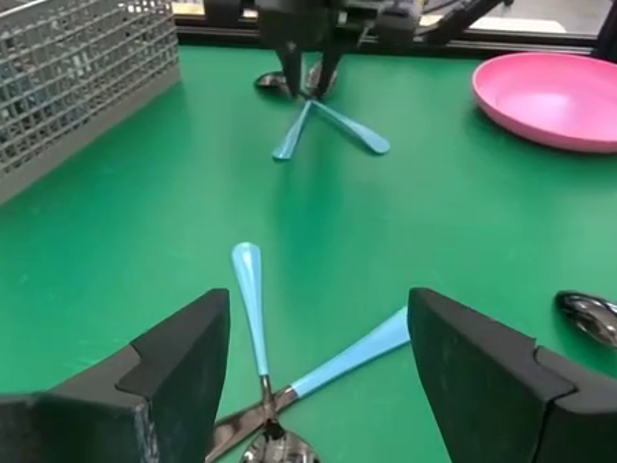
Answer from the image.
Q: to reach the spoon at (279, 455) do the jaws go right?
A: nope
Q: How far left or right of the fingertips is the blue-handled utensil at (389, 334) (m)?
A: 0.05 m to the right
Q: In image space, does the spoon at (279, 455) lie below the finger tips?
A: yep
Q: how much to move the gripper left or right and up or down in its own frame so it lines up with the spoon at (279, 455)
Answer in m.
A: 0.01 m to the left / 0.11 m down
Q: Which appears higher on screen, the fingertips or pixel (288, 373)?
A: the fingertips
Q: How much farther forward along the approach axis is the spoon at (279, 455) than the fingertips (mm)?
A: 64 mm
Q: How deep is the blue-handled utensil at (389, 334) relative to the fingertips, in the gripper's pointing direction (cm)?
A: 14 cm
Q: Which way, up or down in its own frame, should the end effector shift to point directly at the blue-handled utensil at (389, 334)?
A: down
